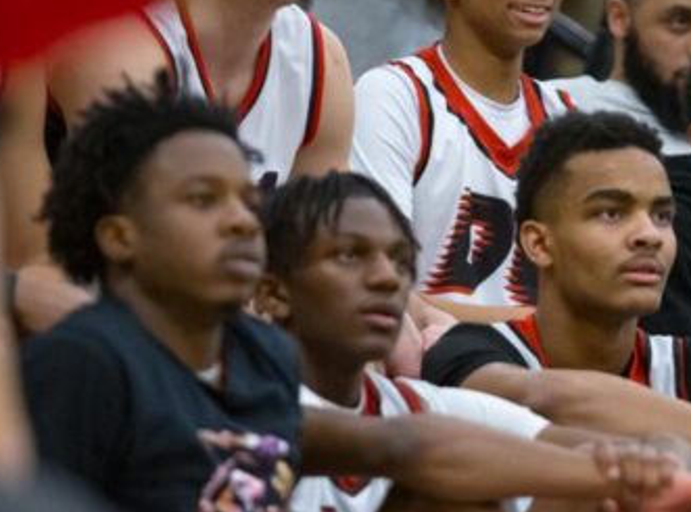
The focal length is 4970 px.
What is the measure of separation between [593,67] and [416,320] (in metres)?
2.80

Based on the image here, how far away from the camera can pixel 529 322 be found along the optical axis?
8.68 metres

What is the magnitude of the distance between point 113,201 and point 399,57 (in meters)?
4.01

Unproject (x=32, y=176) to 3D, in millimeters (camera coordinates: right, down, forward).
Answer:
(-488, -123, 7759)

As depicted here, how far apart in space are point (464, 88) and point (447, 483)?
2.85 meters

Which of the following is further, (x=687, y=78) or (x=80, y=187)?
(x=687, y=78)

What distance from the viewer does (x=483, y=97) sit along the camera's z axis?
9806 mm

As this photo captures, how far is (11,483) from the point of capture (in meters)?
2.88

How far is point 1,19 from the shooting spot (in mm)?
2893

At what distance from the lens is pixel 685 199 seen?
9.73m

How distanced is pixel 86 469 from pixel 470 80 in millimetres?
3645

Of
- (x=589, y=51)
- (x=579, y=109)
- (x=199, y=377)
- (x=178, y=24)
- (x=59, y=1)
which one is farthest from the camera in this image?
(x=589, y=51)

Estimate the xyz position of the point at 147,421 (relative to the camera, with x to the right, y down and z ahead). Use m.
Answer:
(-0.25, 0.21, 6.39)

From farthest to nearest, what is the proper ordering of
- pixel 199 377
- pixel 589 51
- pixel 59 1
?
1. pixel 589 51
2. pixel 199 377
3. pixel 59 1

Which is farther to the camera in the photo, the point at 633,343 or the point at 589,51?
the point at 589,51

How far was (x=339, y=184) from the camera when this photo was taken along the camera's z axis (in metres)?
7.62

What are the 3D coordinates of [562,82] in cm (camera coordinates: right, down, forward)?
(47, -38, 1075)

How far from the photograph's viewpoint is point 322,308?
751cm

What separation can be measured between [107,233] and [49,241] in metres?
0.25

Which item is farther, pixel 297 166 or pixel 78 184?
pixel 297 166

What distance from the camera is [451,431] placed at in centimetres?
702

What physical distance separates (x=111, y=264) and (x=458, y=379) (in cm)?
155

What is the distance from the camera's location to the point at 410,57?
389 inches
